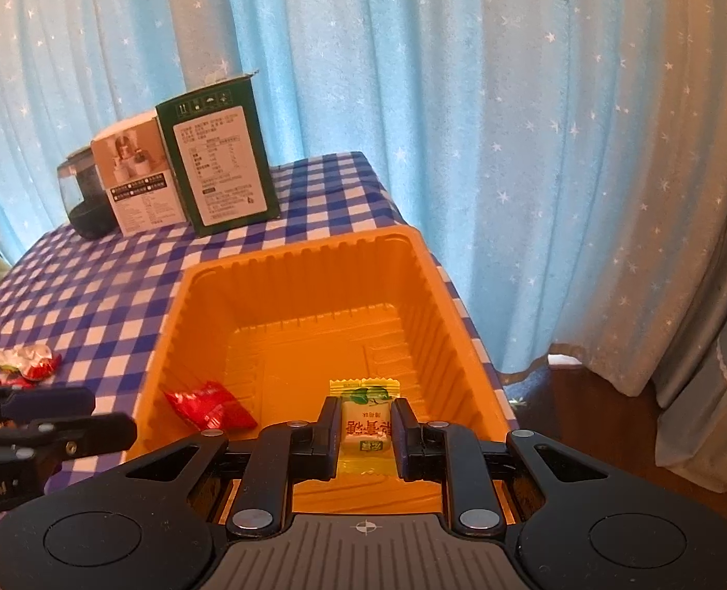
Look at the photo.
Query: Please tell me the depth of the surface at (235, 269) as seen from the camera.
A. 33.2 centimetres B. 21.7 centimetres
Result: A
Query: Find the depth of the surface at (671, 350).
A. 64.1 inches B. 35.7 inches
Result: B
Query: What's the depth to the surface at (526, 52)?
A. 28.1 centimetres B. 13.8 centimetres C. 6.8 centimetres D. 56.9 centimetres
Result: D
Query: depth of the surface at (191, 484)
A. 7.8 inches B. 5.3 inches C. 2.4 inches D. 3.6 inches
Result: C
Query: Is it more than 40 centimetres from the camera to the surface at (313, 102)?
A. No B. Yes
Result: B
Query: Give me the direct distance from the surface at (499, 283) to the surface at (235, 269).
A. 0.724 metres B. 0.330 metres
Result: A
